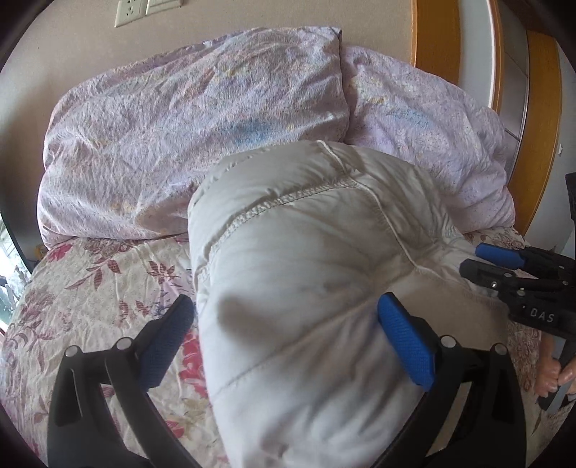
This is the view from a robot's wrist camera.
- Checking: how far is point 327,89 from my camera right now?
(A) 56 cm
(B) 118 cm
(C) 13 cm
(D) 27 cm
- D
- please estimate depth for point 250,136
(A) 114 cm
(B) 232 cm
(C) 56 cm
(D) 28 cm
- D
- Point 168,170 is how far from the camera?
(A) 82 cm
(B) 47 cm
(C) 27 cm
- C
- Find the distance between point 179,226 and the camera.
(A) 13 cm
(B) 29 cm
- B
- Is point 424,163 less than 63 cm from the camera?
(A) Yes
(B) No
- A
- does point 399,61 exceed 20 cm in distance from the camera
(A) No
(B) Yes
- B
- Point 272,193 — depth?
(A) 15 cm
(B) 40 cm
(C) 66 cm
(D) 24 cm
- A
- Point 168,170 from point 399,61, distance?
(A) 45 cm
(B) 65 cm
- A
